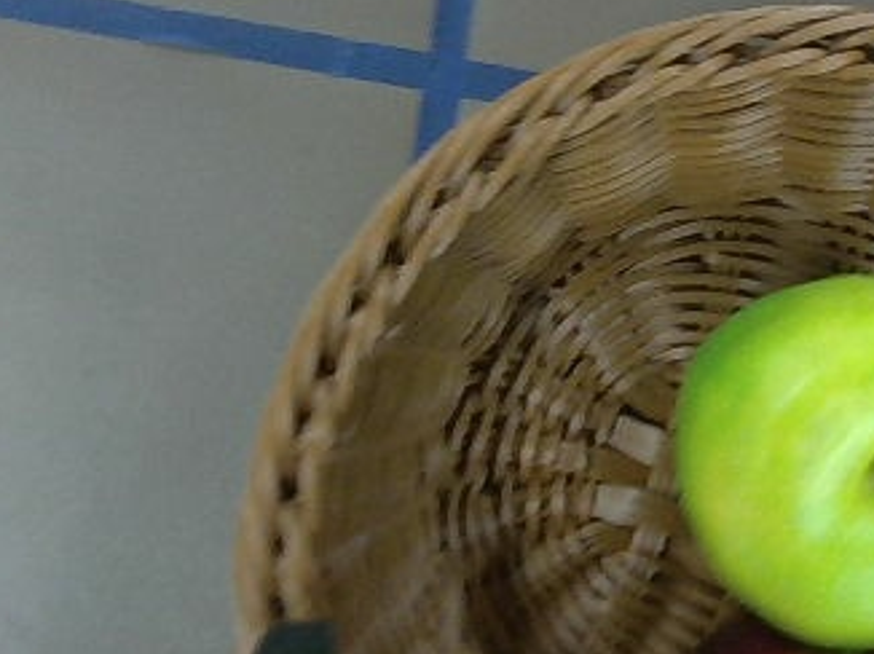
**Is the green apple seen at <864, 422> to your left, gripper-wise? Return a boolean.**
false

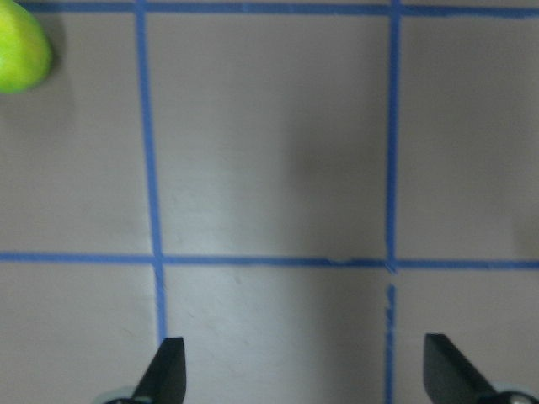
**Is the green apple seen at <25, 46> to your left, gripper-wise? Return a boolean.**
true

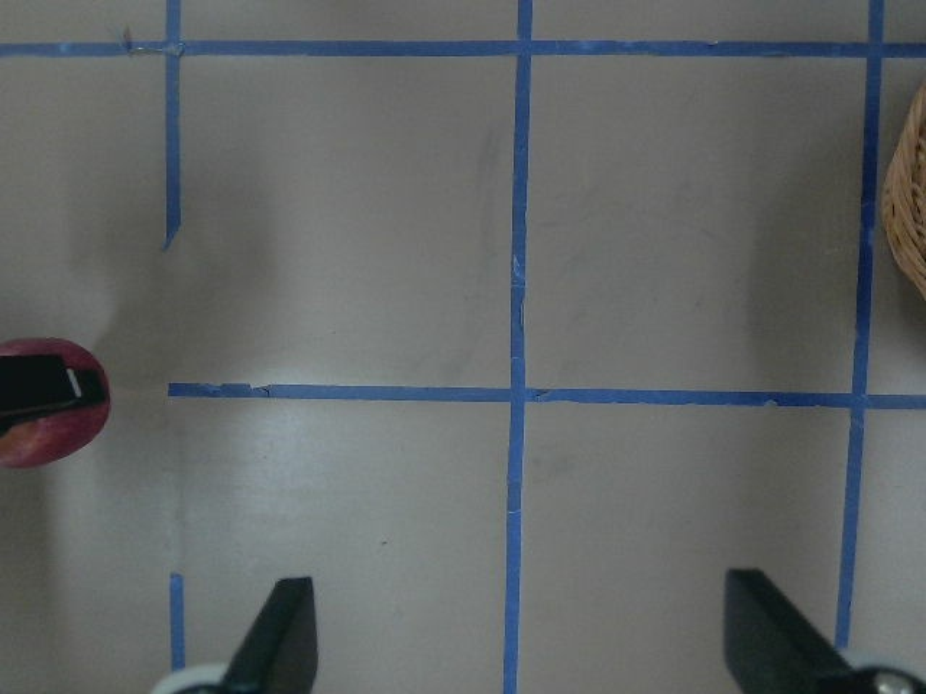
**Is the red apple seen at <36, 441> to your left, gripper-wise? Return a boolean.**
true

